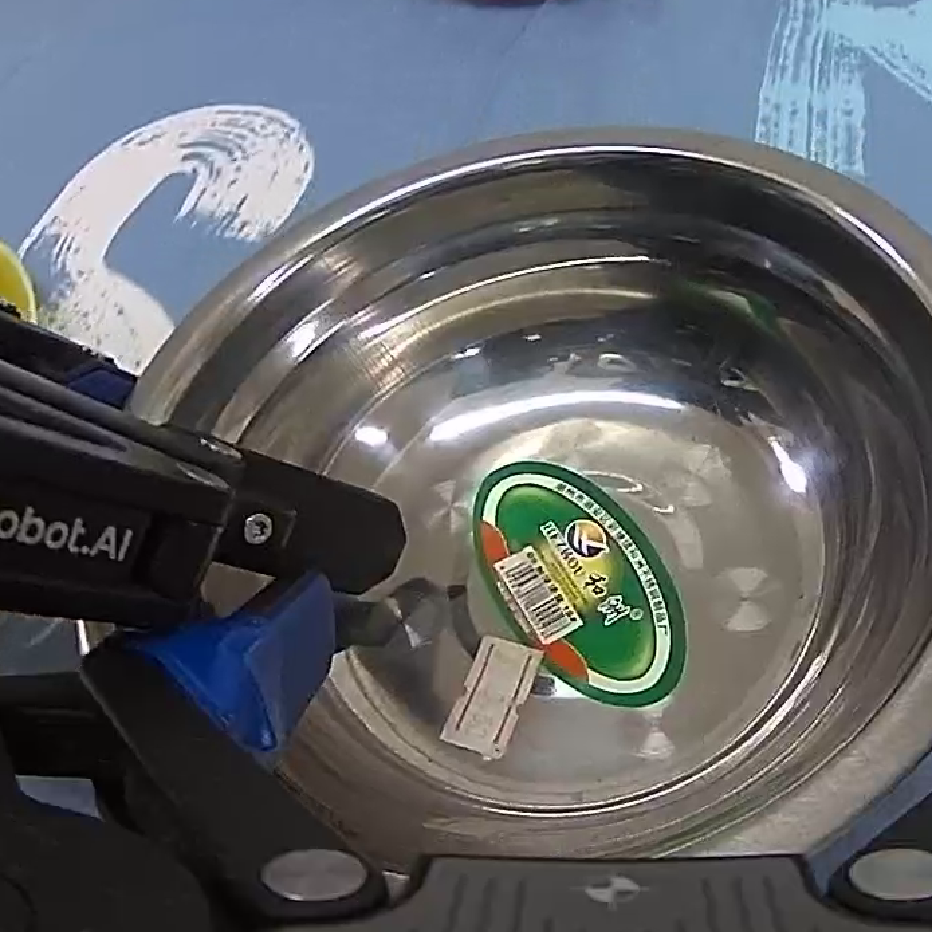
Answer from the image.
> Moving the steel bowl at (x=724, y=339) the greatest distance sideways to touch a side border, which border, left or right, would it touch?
left
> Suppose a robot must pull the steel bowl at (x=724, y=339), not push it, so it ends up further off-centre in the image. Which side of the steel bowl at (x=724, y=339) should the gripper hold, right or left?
right
